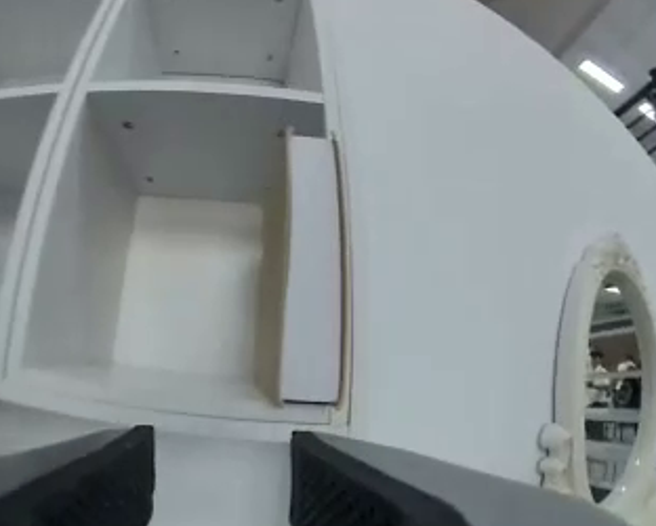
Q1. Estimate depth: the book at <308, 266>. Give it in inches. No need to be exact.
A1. I'd estimate 9 in.

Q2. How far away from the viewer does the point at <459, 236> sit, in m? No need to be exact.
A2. Close to 0.61 m.

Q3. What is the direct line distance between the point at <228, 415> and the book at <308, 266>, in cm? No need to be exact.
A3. They're about 12 cm apart.

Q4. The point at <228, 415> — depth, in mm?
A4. About 206 mm.

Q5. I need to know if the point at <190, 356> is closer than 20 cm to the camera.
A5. No.

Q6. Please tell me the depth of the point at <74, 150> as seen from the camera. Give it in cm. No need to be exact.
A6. The point at <74, 150> sits about 24 cm away.

